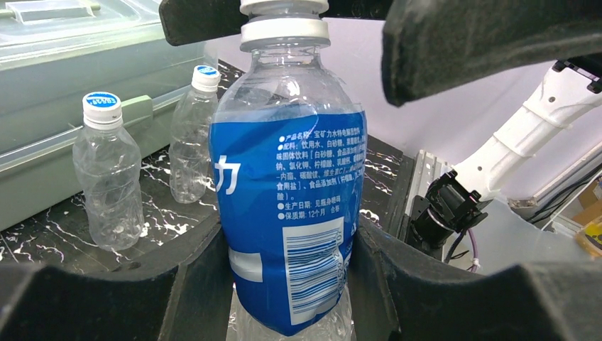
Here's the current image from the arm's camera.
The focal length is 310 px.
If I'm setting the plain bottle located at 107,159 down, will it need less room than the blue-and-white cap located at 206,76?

no

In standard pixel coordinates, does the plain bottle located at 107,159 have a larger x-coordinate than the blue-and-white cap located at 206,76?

no

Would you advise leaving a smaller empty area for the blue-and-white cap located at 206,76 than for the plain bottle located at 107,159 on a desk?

yes

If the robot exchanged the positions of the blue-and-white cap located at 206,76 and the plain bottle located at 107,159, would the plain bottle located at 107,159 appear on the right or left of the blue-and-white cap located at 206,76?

right

